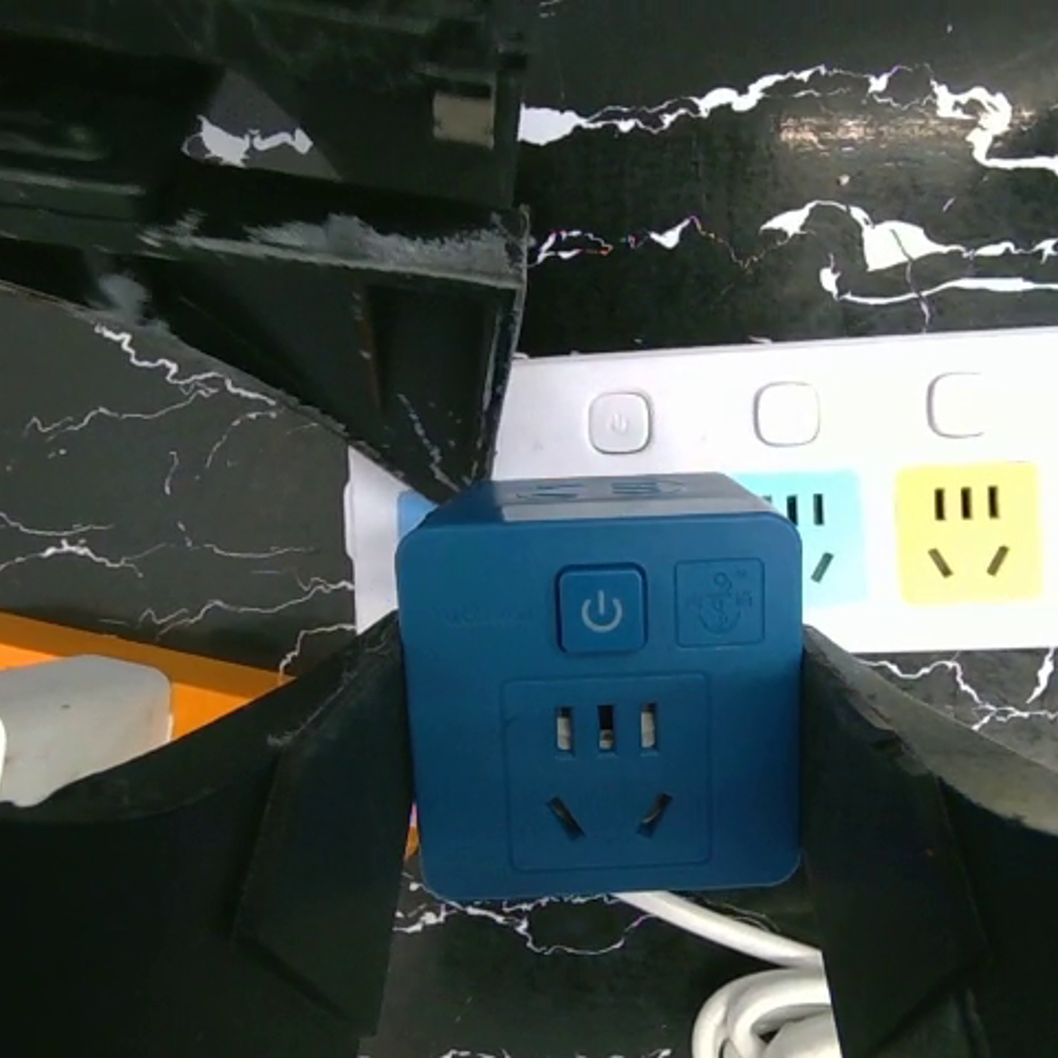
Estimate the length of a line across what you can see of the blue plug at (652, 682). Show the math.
Physical span ≈ 5.7 cm
Opposite edges: (409, 694), (799, 676)
Span in pixels = sqrt((799 - 409)^2 + (694 - 676)^2) = 390 px
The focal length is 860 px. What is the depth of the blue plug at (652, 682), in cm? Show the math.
Distance from the camera = focal length * physical span / span in pixels = 860 * 5.7 / 390 = 12.6 cm
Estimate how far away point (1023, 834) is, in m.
0.07
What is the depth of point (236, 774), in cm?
8.0
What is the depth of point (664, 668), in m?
0.12
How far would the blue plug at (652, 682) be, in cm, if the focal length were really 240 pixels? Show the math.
Distance from the camera = focal length * physical span / span in pixels = 240 * 5.7 / 390 = 3.5 cm
